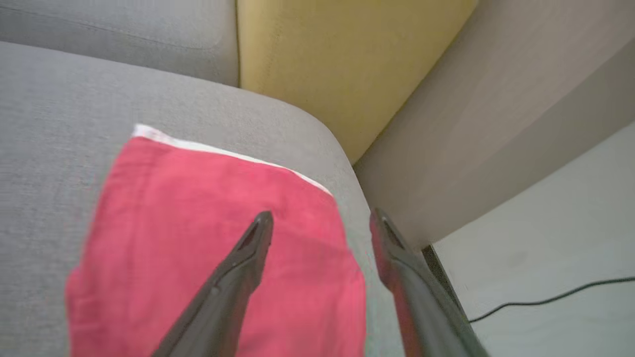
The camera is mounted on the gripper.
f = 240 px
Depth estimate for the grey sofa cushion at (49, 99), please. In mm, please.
191
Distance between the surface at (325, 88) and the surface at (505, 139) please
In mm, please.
295
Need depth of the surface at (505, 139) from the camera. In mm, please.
371
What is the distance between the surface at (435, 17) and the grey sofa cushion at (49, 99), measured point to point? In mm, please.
457
